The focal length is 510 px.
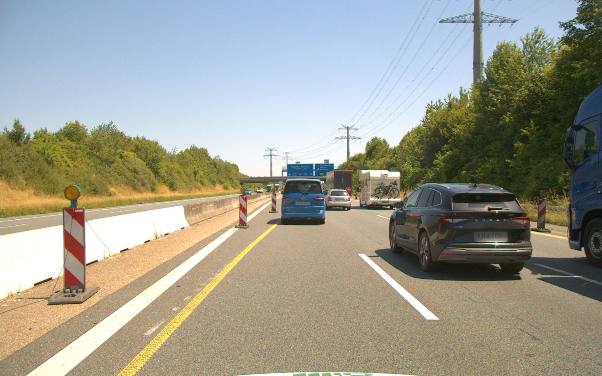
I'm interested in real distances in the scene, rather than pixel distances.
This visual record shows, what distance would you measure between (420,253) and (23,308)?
22.5ft

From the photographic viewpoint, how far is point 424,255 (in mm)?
9722

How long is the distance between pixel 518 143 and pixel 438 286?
31.3 metres

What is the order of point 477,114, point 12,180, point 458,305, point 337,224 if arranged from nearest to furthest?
1. point 458,305
2. point 337,224
3. point 12,180
4. point 477,114

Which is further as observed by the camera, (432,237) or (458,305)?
(432,237)

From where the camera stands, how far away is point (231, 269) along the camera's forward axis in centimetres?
933

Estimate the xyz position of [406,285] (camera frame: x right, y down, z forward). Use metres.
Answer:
(1.59, 1.52, 8.02)

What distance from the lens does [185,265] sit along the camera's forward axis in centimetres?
973

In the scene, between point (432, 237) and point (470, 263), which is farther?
point (432, 237)

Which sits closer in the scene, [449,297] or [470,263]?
[449,297]

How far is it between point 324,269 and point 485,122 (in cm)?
4320

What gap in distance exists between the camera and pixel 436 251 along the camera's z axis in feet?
29.1

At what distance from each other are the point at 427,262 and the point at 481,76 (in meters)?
51.1

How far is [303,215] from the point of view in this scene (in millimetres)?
20735

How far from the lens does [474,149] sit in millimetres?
55659

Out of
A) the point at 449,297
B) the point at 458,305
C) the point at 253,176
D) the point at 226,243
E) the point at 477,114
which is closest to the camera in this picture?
the point at 458,305

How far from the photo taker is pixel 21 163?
53.2m

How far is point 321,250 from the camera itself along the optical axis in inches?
487

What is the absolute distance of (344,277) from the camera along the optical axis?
28.7ft

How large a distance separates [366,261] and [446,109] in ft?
222

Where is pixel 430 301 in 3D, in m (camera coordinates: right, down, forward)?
(1.71, 1.53, 6.96)

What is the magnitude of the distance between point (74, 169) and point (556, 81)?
55585mm

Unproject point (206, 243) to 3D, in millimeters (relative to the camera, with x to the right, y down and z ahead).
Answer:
(-2647, 1493, 13519)
